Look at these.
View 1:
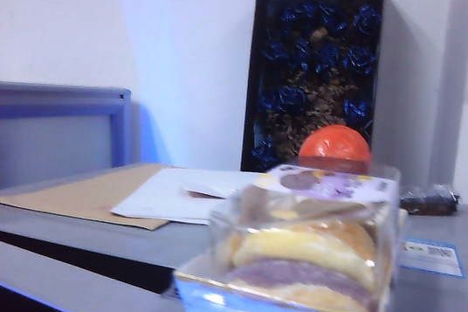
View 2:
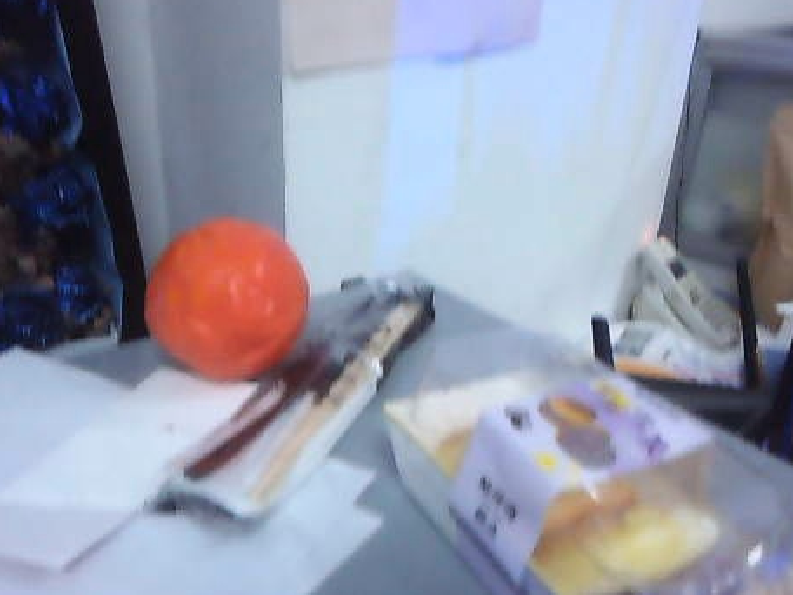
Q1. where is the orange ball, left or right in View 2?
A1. left

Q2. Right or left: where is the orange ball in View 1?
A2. right

